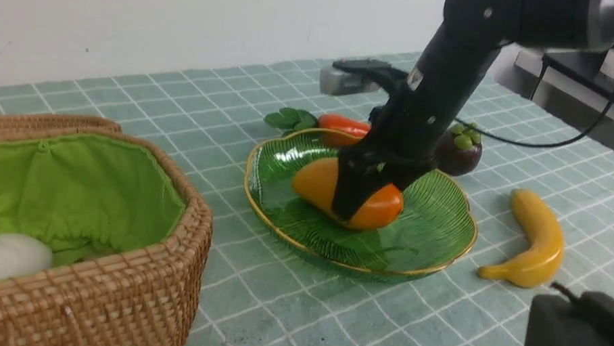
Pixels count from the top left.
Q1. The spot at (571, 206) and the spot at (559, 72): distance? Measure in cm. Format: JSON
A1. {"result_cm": 59.5}

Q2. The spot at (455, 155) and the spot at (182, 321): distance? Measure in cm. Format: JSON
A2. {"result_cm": 44.1}

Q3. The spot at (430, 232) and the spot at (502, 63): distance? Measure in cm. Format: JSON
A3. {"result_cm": 80.7}

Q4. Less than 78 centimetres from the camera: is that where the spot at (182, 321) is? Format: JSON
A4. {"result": true}

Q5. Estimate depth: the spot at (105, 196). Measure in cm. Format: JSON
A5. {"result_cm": 47.4}

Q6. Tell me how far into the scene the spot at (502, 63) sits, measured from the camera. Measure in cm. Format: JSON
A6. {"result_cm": 131.3}

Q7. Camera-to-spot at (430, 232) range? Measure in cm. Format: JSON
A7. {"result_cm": 62.4}

